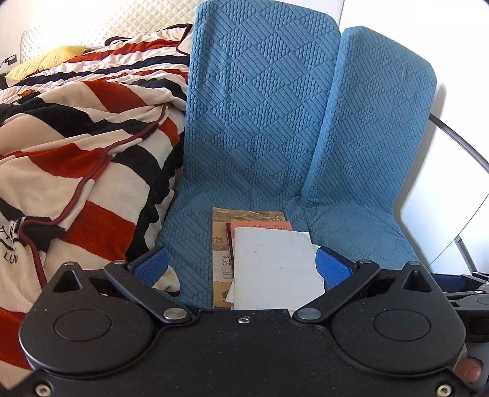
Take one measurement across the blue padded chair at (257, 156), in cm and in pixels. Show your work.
True size ≈ 34.6 cm
Edges: (185, 144), (310, 166)
Size in pixels = √((310 - 185)² + (166 - 144)²) = 127 px
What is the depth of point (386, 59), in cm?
41.5
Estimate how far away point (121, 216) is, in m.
0.341
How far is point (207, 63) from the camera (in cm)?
47.8
